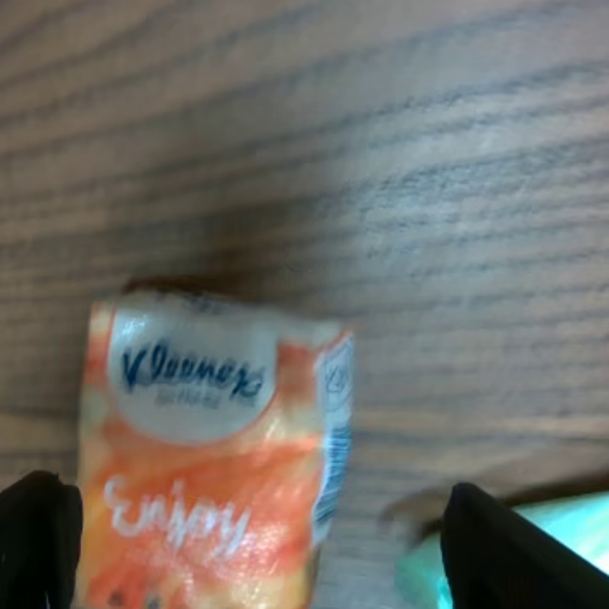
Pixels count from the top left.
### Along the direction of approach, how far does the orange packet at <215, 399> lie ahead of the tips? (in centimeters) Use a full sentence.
Along the tool axis, the orange packet at <215, 399> sits beyond the tool tip by 2.5 cm.

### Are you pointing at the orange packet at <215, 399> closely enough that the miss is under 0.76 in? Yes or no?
yes

